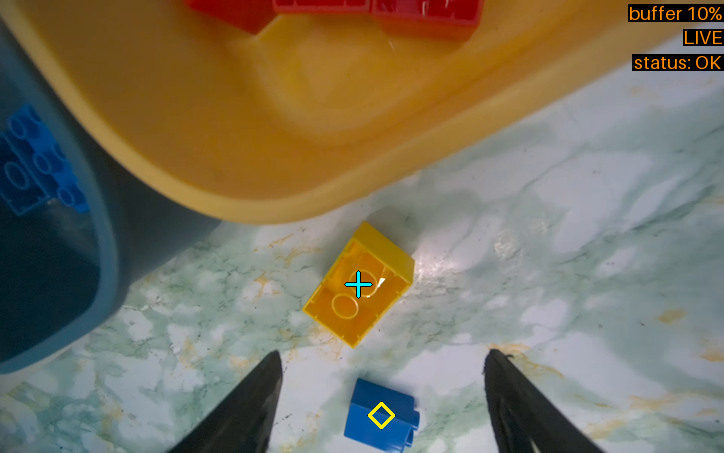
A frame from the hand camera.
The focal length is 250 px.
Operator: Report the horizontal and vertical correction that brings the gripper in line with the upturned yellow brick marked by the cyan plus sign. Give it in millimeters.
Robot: Left: 8 mm, up: 12 mm.
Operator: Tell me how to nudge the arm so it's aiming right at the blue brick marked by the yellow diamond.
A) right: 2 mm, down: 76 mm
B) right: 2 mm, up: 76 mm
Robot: A) right: 2 mm, down: 76 mm
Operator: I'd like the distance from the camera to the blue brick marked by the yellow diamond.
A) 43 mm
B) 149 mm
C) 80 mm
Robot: B) 149 mm
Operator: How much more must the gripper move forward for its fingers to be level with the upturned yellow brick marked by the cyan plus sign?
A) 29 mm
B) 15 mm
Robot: A) 29 mm
